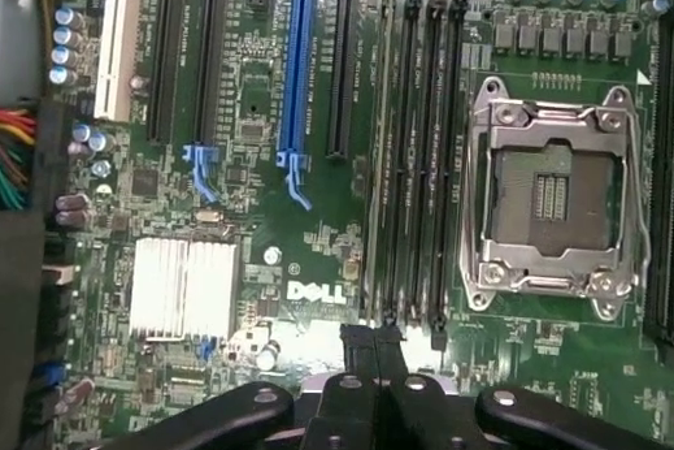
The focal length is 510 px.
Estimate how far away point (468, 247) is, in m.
0.22
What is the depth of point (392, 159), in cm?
22.7
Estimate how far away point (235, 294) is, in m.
0.23
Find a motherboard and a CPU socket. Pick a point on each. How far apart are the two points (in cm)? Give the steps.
Motherboard: pixel (404, 95), depth ≈ 22.9 cm
CPU socket: pixel (553, 224), depth ≈ 22.2 cm
Difference in the image plane ≈ 8.6 cm
Depth difference = 22.9 − 22.2 = 0.7 cm
Total distance = √(difference in the image plane² + depth difference²) = √(8.6² + 0.7²) = 8.6 cm
